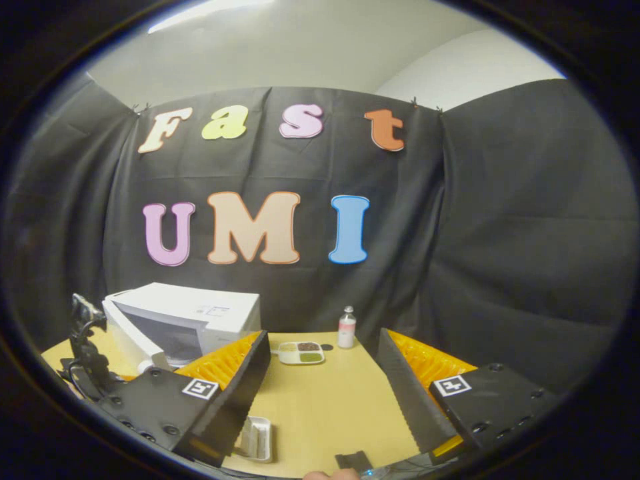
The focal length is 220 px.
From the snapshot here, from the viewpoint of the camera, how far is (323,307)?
0.88 metres

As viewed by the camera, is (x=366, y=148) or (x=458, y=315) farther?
(x=366, y=148)

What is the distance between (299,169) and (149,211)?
71.8 cm

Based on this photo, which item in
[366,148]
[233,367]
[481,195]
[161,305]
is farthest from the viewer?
[366,148]

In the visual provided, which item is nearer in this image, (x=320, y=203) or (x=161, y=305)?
(x=161, y=305)

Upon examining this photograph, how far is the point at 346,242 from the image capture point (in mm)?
873

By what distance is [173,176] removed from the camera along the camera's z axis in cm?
75.9

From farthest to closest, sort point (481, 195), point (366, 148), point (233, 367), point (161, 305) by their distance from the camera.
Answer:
1. point (366, 148)
2. point (481, 195)
3. point (161, 305)
4. point (233, 367)

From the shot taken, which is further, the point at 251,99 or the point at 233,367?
the point at 251,99

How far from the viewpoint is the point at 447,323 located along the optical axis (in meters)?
0.73

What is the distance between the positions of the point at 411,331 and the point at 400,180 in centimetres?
84.0

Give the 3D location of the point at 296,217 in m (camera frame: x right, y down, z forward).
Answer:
(-0.094, -0.101, 0.842)

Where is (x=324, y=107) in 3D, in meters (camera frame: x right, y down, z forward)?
(0.017, -0.739, 0.860)

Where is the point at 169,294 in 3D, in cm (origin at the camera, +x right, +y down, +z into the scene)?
(-47.8, 19.1, 53.6)

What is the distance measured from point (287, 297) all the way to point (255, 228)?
0.34 meters

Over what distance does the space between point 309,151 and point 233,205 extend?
412 mm

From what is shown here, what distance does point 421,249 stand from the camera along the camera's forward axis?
0.90 m

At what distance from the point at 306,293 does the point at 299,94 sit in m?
1.09

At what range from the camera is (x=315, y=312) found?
0.87 m

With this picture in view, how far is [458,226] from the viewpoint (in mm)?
767

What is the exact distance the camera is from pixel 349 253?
2.875 ft

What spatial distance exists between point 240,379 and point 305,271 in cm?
77.7

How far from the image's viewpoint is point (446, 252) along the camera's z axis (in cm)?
82.0
